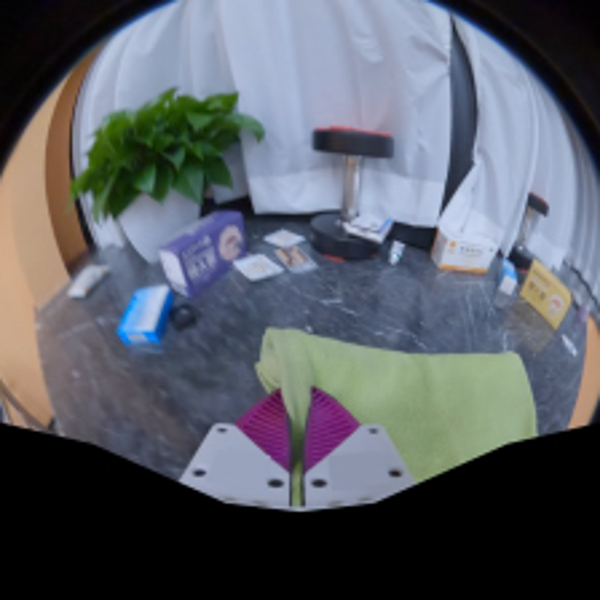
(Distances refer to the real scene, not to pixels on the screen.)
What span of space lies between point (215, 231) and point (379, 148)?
1.076ft

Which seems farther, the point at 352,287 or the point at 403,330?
the point at 352,287

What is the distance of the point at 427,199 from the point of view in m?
0.429

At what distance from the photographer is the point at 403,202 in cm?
46.1

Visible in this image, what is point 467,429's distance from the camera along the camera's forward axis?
6.75 inches

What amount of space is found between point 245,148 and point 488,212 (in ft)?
1.983

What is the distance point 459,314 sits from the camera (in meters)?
0.346

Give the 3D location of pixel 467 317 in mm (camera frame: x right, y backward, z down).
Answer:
(298, -339, 32)

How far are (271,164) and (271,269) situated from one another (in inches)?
9.99

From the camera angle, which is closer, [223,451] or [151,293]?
[223,451]

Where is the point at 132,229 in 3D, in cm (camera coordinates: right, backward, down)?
(-35.9, -38.8, -15.0)

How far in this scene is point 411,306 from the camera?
363 millimetres

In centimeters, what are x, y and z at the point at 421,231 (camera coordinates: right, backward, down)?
(28.7, -48.4, -15.9)

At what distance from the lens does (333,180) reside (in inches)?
20.15

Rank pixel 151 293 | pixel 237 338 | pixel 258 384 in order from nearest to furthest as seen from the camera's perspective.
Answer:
pixel 258 384
pixel 237 338
pixel 151 293

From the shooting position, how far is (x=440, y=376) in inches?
9.10

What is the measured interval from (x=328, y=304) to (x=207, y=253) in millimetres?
226

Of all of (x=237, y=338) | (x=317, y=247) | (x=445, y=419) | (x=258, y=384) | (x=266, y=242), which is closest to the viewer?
(x=445, y=419)

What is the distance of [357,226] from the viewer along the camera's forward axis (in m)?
0.432

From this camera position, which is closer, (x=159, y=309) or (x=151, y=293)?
(x=159, y=309)

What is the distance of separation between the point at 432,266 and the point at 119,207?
25.29 inches

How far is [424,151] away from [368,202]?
18.8 centimetres

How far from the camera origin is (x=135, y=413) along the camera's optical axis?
0.684 ft
